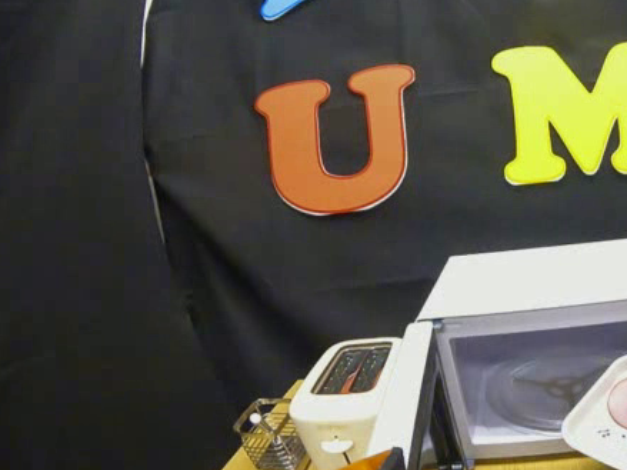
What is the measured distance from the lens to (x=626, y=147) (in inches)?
25.12

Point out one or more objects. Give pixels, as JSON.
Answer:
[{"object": "microwave", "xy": [607, 333]}]

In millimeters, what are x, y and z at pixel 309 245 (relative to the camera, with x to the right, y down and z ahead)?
(-8, 20, 845)

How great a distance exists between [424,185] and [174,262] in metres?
0.531

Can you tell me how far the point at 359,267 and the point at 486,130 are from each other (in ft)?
1.163

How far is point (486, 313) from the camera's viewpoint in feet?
1.325

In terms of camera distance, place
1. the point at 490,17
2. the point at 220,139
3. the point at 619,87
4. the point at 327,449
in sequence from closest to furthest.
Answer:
the point at 327,449, the point at 619,87, the point at 490,17, the point at 220,139

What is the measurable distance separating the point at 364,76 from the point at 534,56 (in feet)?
1.005

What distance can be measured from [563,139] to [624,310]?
451 mm

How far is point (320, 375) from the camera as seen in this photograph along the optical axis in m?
0.533

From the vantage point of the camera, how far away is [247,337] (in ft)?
3.028

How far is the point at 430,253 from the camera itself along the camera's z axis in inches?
30.66

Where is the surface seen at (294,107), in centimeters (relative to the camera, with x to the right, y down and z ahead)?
(-5.0, -26.1, 83.2)

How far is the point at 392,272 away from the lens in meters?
0.803

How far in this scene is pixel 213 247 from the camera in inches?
35.90

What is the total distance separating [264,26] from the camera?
0.842 m

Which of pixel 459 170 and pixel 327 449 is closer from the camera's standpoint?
pixel 327 449

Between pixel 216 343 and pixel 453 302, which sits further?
pixel 216 343
